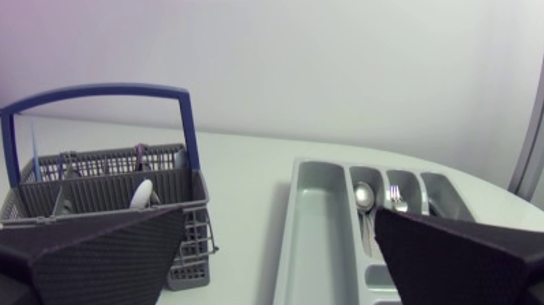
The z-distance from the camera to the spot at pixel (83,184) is 11.2 in.
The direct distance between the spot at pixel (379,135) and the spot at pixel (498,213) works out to 14.7 in.
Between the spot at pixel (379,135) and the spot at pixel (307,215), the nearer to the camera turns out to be the spot at pixel (307,215).
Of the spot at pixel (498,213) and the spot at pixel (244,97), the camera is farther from the spot at pixel (244,97).
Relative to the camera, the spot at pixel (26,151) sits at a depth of 22.7 in.
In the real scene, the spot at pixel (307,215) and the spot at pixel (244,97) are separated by 15.3 in, point to point.
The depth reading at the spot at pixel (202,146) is 27.3 in.
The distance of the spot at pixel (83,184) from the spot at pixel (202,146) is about 16.3 in.
